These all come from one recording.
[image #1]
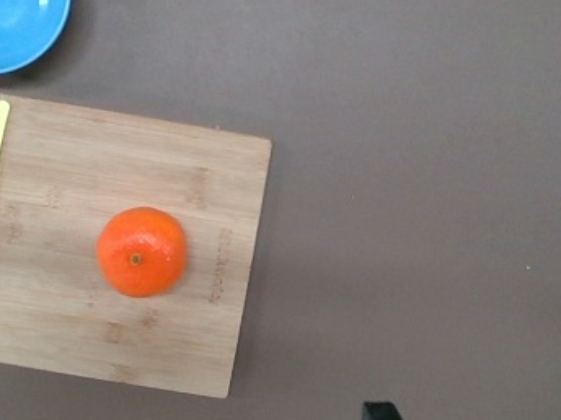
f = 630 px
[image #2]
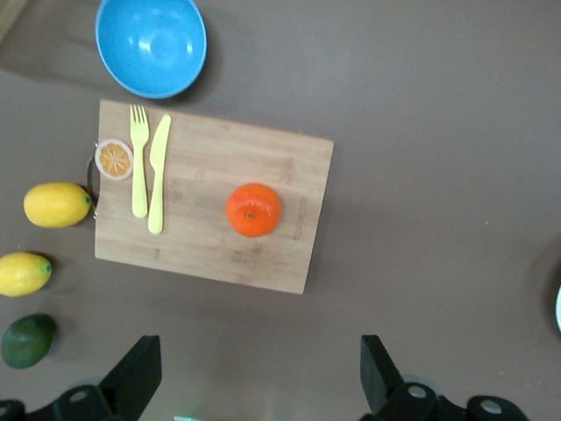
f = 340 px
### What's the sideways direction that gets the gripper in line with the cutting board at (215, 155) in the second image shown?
left

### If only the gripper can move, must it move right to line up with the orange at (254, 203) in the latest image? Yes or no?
no

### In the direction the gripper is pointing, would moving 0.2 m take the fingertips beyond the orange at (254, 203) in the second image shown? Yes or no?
no

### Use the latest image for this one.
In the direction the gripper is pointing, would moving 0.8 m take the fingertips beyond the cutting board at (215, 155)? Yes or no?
yes

